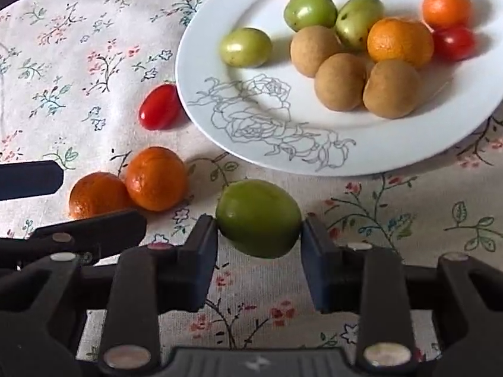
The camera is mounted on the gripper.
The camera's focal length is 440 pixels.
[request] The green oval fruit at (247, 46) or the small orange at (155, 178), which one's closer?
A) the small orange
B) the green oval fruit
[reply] A
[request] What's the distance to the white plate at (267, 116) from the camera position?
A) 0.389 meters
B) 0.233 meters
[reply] B
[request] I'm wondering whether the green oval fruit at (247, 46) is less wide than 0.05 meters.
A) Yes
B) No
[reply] A
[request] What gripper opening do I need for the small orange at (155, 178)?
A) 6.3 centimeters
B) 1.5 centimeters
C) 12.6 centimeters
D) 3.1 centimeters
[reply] D
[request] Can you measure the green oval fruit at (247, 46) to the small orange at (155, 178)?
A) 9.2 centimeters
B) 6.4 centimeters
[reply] A
